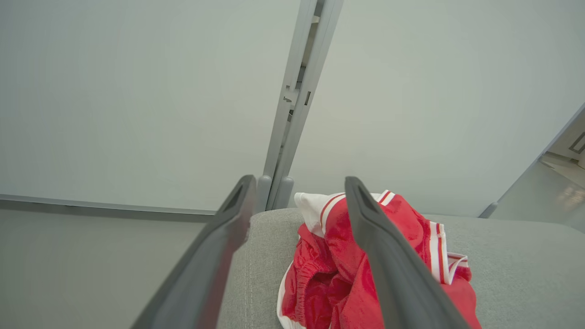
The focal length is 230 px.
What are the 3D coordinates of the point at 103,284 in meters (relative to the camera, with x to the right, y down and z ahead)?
(-0.504, 0.278, 0.569)

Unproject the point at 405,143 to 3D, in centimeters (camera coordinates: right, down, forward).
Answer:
(34.9, -11.6, 69.3)

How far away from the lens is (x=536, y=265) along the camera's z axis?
1.294 feet

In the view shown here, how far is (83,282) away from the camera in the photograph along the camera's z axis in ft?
1.837

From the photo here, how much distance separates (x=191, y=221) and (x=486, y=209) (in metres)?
1.193

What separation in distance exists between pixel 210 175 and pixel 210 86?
0.254m

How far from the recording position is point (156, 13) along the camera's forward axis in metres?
0.439

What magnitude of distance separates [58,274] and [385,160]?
99.2cm

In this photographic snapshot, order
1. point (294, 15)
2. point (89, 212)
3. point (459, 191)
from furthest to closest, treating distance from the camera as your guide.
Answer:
point (459, 191) > point (89, 212) > point (294, 15)

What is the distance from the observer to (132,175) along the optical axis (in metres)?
0.628

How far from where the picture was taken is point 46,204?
2.151 ft

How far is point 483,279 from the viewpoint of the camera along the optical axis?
1.133ft

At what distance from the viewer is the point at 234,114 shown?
57.8 centimetres

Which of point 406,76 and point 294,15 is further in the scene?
point 406,76

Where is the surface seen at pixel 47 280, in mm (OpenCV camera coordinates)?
(-638, 261, 540)

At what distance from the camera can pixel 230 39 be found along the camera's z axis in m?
0.484

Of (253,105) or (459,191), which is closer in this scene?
(253,105)

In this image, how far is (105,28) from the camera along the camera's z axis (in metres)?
0.438

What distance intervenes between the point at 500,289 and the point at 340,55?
55.5cm

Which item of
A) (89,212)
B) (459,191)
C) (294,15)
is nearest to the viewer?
(294,15)

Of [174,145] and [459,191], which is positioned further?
[459,191]

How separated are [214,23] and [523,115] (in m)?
0.935

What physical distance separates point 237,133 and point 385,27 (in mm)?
436
